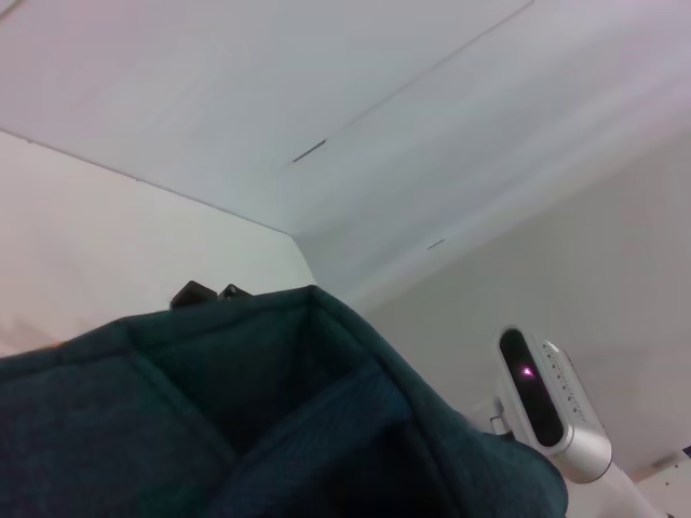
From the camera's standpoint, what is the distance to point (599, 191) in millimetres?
1700

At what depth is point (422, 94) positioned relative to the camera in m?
0.735

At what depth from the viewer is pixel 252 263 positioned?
77.8cm

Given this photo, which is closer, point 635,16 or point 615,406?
point 635,16

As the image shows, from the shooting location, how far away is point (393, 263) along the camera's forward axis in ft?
4.760

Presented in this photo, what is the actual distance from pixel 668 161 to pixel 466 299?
608 mm

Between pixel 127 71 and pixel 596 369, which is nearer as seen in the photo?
pixel 127 71

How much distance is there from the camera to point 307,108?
0.646 metres

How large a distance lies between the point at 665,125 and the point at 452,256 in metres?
0.562

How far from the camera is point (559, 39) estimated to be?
0.768 meters

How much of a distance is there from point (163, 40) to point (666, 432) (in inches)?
65.27

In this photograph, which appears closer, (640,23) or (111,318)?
(111,318)

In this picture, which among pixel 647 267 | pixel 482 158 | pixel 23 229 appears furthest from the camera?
pixel 647 267

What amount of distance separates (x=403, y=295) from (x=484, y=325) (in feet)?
0.746

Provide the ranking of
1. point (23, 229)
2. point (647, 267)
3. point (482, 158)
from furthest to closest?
point (647, 267)
point (482, 158)
point (23, 229)

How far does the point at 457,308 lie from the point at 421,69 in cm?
114.9

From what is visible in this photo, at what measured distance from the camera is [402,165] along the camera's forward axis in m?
0.911

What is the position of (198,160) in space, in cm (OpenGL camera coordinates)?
(-13.7, 10.0, -64.1)

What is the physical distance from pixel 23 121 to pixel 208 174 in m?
0.224

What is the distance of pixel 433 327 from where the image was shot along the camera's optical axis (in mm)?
1766

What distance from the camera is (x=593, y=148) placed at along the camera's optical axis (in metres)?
1.330

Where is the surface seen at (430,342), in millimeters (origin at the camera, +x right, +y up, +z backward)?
(245, -216, -1766)

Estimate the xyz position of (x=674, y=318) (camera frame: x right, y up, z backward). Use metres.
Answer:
(0.844, -0.142, -1.673)
